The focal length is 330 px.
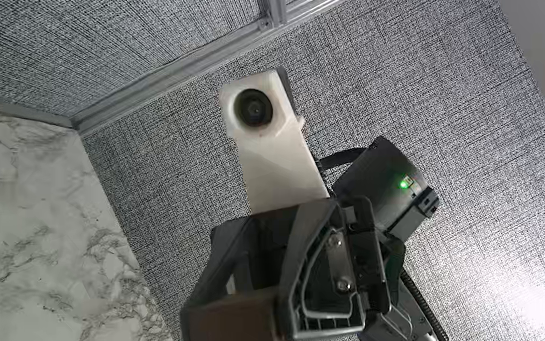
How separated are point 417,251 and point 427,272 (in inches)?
2.00

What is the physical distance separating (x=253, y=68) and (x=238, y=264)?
2.052ft

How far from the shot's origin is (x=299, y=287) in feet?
0.397

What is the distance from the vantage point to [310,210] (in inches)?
6.56

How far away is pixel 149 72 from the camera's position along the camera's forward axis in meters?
0.729

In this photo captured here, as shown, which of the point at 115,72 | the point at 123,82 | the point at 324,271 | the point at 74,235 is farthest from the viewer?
the point at 123,82

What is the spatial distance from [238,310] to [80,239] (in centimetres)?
56.0

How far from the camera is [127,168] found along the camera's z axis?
77.7 centimetres

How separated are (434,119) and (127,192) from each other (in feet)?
2.274

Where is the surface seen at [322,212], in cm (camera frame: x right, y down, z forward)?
(2.5, 1.9, 16.1)

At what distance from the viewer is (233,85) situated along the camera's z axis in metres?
0.179

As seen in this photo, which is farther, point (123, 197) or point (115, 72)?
point (123, 197)

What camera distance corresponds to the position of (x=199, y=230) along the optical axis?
2.494ft

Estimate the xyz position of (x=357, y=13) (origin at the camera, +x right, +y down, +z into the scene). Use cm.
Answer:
(19.0, -32.0, 71.8)

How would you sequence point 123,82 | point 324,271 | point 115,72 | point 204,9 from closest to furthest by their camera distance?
point 324,271
point 204,9
point 115,72
point 123,82

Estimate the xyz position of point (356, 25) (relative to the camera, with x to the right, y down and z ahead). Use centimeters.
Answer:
(18.8, -29.5, 71.8)

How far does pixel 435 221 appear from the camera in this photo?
0.700m

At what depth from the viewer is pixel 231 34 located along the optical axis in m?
0.724

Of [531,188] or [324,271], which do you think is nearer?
[324,271]

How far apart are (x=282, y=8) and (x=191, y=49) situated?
20.9cm

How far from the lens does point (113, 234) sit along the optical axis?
66.8cm

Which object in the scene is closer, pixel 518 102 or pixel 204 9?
pixel 204 9

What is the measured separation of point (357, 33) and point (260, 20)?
211 millimetres
